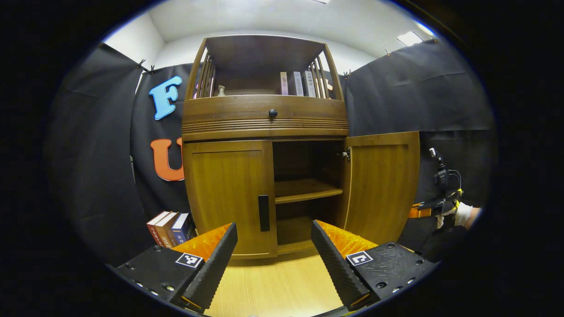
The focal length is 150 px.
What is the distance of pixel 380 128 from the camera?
0.900 m

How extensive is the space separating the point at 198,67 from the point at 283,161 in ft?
2.148

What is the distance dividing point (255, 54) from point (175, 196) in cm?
101.9

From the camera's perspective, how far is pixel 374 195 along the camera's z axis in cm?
36.9

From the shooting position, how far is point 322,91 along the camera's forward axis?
63.0 cm

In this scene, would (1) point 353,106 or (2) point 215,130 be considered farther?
(1) point 353,106

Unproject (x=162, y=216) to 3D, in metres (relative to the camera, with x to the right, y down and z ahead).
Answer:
(-0.478, 0.264, 0.408)

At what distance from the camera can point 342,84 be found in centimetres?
110.2

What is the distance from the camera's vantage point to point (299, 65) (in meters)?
0.677

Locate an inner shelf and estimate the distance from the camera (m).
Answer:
(306, 189), 0.546 m

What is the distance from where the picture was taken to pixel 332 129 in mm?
466

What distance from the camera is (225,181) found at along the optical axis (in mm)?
398

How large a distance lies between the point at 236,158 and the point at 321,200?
492 mm

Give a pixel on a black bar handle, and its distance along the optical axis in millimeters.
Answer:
(263, 213), 419 millimeters

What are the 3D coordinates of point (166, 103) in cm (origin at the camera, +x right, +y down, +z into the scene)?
(-73.8, -40.5, 68.0)

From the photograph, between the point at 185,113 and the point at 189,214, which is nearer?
the point at 185,113

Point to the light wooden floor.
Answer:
(278,287)

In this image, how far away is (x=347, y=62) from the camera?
44.39 inches

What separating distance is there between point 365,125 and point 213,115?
3.598 ft

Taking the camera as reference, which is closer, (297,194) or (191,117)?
(191,117)

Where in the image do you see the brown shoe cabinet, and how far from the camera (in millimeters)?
(264, 122), 417 millimeters
